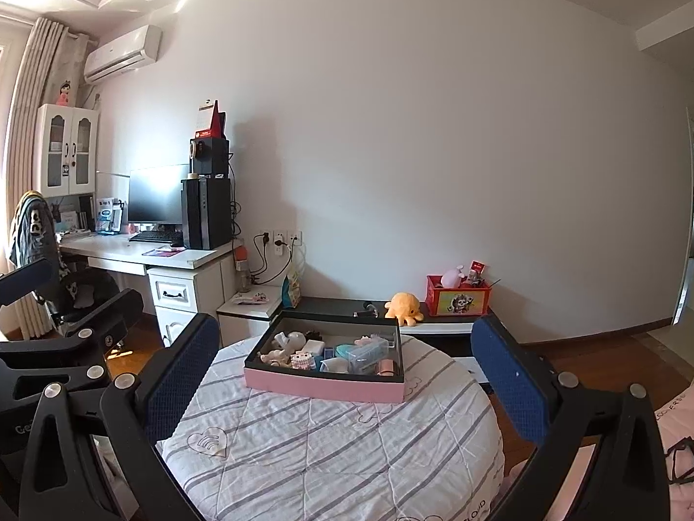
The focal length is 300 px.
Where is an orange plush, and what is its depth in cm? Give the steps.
Pixel: (404, 305)
Edge pixels: (387, 309), (419, 309)
Size in pixels = 419 − 387 = 32 px
Physical size ≈ 15.6 cm
Depth = focal length × physical size / size in pixels = 300 × 15.6 / 32 = 146.2 cm
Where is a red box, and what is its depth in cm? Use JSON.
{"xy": [461, 301], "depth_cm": 145.2}
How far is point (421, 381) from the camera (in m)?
0.505
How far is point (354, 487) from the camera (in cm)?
27.3
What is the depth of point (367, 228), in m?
1.669
